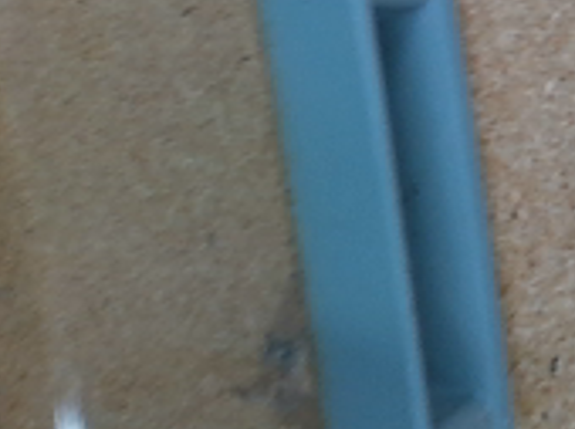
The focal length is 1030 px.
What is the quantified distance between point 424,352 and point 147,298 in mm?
93

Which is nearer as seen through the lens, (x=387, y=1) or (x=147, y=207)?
(x=387, y=1)

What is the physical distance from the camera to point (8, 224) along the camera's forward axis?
318 millimetres

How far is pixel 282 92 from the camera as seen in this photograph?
0.200m

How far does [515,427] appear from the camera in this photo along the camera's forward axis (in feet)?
0.858

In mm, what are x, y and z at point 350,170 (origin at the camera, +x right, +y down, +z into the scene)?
(12, -8, 197)

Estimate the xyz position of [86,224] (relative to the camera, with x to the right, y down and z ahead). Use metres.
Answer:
(-0.060, 0.003, 0.305)

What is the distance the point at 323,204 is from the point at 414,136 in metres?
0.041

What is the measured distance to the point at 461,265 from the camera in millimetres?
235

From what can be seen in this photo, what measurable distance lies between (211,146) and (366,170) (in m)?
0.093

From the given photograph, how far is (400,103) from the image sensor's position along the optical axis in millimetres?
232

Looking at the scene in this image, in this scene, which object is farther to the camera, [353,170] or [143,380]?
[143,380]

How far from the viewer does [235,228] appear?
0.931ft

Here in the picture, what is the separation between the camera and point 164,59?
28.2cm

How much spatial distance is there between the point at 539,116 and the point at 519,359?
6.0 cm

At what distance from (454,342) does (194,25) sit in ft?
0.355

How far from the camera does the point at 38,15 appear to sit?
297mm

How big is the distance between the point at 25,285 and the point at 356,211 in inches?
6.13

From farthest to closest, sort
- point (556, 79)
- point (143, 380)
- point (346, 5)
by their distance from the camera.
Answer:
point (143, 380) → point (556, 79) → point (346, 5)

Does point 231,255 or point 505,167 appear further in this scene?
point 231,255

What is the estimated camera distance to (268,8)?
0.650 feet

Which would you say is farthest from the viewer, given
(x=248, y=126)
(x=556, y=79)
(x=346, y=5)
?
(x=248, y=126)

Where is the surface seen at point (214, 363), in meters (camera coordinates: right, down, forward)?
(-0.021, 0.042, 0.296)
